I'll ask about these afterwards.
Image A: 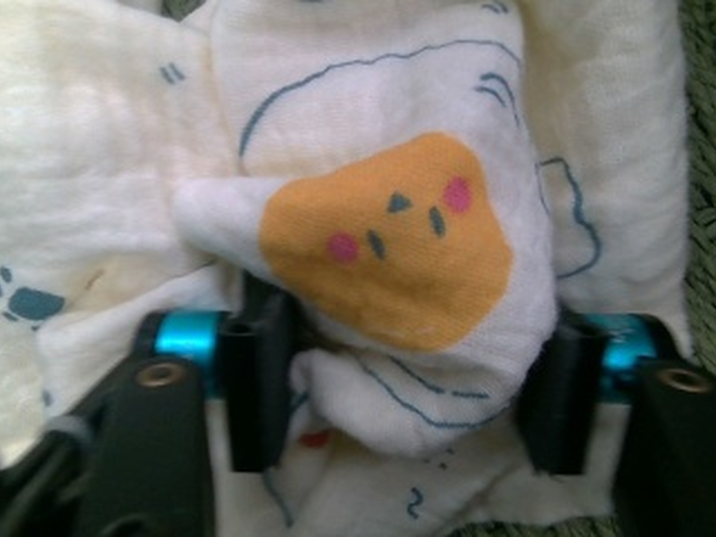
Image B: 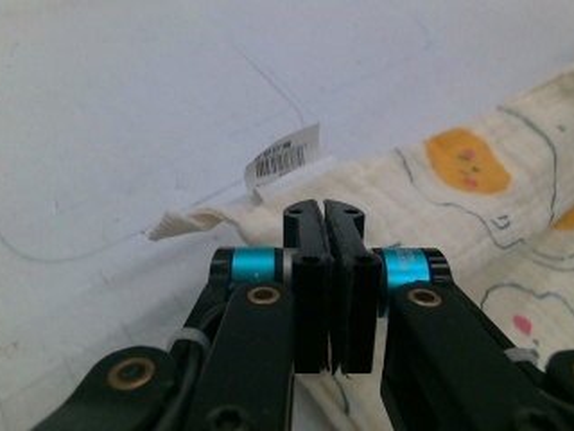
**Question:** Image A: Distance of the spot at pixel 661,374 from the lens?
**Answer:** approximately 70 mm

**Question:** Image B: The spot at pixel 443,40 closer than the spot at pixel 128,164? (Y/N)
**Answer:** N

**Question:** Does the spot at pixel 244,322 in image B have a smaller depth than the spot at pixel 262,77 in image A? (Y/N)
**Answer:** Y

